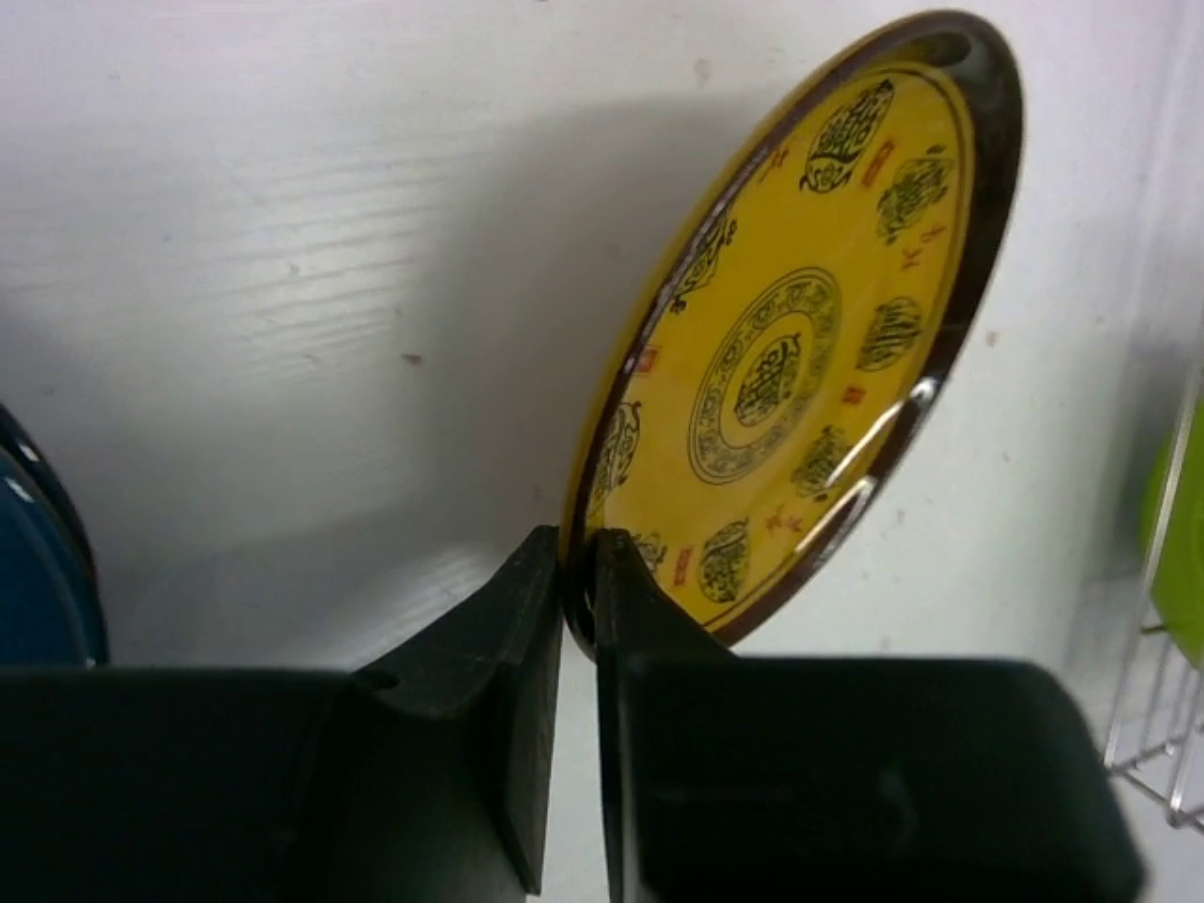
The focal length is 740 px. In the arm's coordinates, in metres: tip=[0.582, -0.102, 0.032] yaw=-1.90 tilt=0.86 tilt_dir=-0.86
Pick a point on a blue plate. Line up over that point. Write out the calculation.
Blue plate: at (34, 565)
Spot straight below the gripper: (578, 542)
Offset right in the image ≈ -0.086 m
Offset up in the image ≈ 0.013 m, after correcting for the viewing angle (in raw pixels, the point is below the landing spot)
Image right, in the arm's axes = (cos(yaw), sin(yaw)) = (cos(-1.90), sin(-1.90)) = (-0.323, -0.946)
Image up, in the arm's axes = (-sin(yaw), cos(yaw)) = (0.946, -0.323)
Move = offset right · image right + offset up · image up = -0.086 · (-0.323, -0.946) + 0.013 · (0.946, -0.323) = (0.040, 0.077) m
Goal = tip + move = (0.582, -0.102) + (0.040, 0.077) = (0.622, -0.025) m
Distance to move = √(0.040² + 0.077²) = 0.087 m
Already lined up (within 0.02 m)? 0.087 ≥ 0.02, so no
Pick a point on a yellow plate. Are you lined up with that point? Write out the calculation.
Yellow plate: at (791, 358)
Spot straight below the gripper: (578, 542)
Offset right in the image ≈ 0.066 m
Offset up in the image ≈ 0.034 m
Image right, in the arm's axes = (cos(yaw), sin(yaw)) = (cos(-1.90), sin(-1.90)) = (-0.323, -0.946)
Image up, in the arm's axes = (-sin(yaw), cos(yaw)) = (0.946, -0.323)
Move = offset right · image right + offset up · image up = 0.066 · (-0.323, -0.946) + 0.034 · (0.946, -0.323) = (0.011, -0.073) m
Goal = tip + move = (0.582, -0.102) + (0.011, -0.073) = (0.593, -0.175) m
Distance to move = √(0.011² + (-0.073)²) = 0.074 m
Lined up (within 0.02 m)? 0.074 ≥ 0.02, so no
